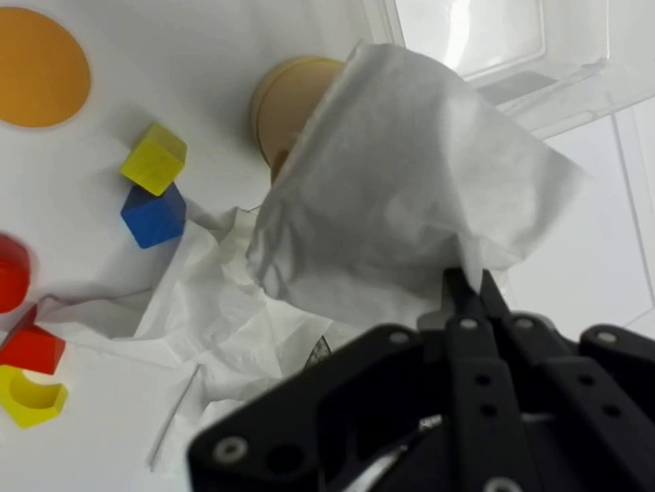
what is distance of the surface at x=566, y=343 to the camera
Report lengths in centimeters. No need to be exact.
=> That's 12cm.
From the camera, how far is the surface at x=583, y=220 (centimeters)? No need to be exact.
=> Somewhere near 51cm.
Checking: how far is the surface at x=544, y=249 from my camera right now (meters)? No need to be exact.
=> Maybe 0.51m.
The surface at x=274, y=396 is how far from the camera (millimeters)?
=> Roughly 101mm from the viewpoint.
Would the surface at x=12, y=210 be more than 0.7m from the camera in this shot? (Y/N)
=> N
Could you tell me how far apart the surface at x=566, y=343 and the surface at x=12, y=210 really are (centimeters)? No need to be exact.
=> I get 39cm.
